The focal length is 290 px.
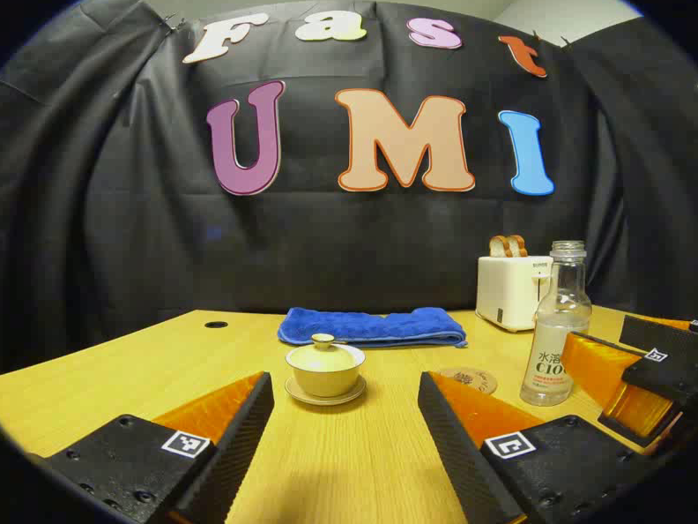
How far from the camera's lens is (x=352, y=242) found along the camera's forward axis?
2.146 ft

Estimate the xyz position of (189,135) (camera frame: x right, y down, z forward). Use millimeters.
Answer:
(-437, -388, 617)

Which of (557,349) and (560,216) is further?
(560,216)

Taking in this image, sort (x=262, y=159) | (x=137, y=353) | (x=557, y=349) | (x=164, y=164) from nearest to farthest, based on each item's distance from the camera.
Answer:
(x=557, y=349), (x=137, y=353), (x=262, y=159), (x=164, y=164)

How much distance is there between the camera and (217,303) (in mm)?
683

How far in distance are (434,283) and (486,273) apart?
135 millimetres

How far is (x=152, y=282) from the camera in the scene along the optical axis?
636mm

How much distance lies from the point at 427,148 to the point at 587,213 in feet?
1.80

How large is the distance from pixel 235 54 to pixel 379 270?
84.1 centimetres

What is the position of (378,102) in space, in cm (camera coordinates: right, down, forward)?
(6.9, -43.3, 58.4)

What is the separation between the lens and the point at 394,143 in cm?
60.2

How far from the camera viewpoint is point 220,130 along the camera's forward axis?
23.61 inches

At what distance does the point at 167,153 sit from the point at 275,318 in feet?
1.93

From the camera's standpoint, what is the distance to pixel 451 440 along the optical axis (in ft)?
0.28

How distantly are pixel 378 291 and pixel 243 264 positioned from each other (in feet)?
1.11

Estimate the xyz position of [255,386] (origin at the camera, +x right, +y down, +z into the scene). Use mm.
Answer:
(-48, 72, 126)

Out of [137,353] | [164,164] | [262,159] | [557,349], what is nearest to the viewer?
[557,349]

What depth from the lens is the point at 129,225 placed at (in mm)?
584

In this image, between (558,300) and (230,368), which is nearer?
(558,300)

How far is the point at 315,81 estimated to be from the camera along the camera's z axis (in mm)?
592

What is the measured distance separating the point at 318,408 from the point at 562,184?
2.773ft

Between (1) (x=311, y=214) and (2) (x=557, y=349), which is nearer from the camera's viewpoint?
(2) (x=557, y=349)

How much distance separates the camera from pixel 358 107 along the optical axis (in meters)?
0.58
